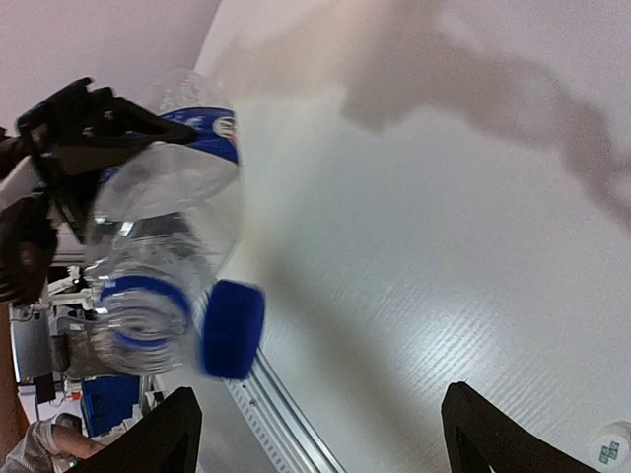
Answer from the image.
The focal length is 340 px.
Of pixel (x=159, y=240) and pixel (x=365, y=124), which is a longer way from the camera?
Pixel (x=365, y=124).
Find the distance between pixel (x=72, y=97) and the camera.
Around 16.0 cm.
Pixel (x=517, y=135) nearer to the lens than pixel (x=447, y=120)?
Yes.
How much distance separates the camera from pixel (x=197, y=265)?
Around 10.8 cm.
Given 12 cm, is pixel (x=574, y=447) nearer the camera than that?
No.
